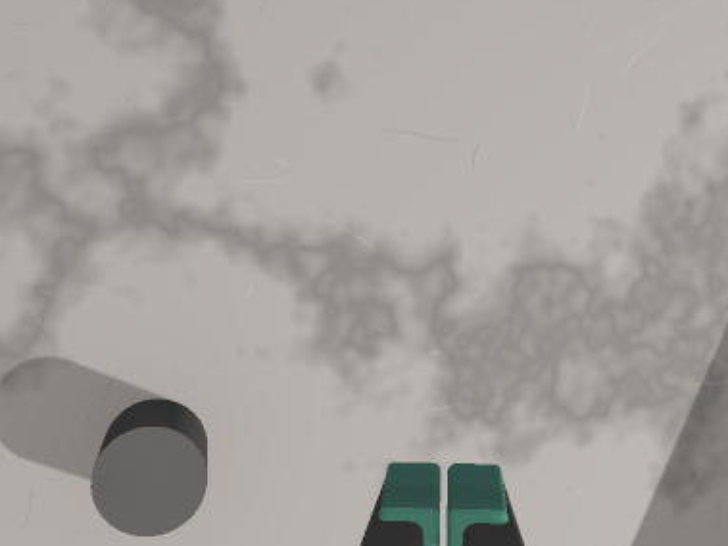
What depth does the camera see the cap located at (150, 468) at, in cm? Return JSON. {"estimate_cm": 28.2}
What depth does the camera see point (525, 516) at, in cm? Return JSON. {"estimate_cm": 33.7}
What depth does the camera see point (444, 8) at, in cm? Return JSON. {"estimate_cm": 31.1}
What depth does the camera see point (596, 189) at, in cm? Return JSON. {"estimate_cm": 32.7}
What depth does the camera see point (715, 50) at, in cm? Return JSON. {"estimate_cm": 32.8}
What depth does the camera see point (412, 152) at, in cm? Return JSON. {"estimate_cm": 31.5}
